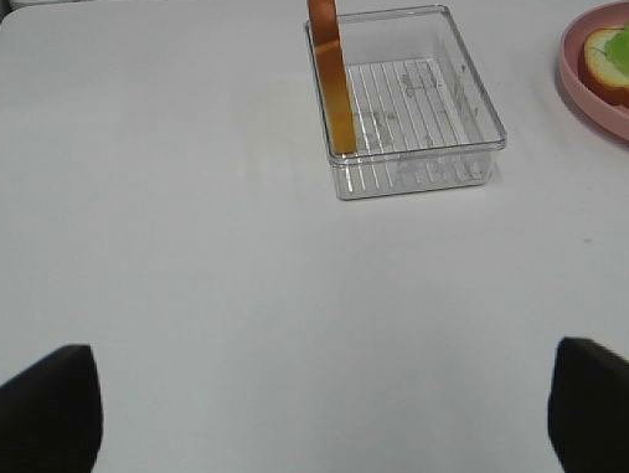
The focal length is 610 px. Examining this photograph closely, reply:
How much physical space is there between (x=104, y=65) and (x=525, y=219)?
0.425m

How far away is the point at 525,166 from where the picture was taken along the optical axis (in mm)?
501

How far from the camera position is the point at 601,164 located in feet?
1.633

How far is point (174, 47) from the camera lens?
2.050 ft

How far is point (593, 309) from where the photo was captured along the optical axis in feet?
1.353

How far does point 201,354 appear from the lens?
0.403m

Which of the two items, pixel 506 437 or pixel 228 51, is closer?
pixel 506 437

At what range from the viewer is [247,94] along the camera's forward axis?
57.3 centimetres

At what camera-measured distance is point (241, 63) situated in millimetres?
604

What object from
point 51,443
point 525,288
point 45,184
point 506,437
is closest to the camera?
point 51,443

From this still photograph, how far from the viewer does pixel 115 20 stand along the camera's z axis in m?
0.660

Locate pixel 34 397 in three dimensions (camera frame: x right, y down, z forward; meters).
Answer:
(-0.043, 0.025, 0.096)

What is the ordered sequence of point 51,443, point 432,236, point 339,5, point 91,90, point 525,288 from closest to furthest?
point 51,443
point 525,288
point 432,236
point 91,90
point 339,5

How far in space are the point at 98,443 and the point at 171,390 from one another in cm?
27.6

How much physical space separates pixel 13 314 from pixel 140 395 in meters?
0.117

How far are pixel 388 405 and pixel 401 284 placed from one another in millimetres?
90

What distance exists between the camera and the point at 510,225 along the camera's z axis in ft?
1.514

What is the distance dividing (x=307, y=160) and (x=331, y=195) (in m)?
0.045

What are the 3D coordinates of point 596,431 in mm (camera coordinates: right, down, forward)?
(47, 33, 104)

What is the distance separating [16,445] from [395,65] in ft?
1.812

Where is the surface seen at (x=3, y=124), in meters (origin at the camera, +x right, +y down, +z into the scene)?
(-0.279, -0.100, 0.557)

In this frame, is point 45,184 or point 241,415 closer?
point 241,415

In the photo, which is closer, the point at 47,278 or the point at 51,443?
the point at 51,443
